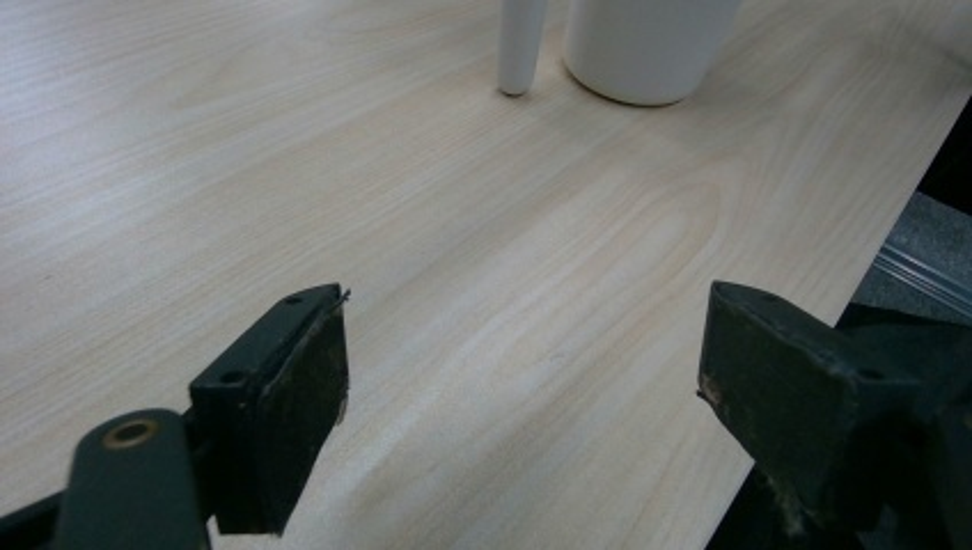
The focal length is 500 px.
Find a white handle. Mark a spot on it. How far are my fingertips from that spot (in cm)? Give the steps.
Where the fingertips would meet: at (531, 303), depth: about 11.2 cm
White handle: at (521, 28), depth: about 20.6 cm
Ahead = object depth - fingertip depth = 20.6 - 11.2 = 9.4 cm
Right of the fingertips: about 0.5 cm
Down from the fingertips: about -10.9 cm
Total distance = sqrt(ahead^2 + right^2 + down^2) = sqrt(9.4^2 + 0.5^2 + (-10.9)^2) = 14.4 cm
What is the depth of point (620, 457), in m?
0.130
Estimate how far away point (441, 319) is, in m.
0.151
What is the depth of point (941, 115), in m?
0.254
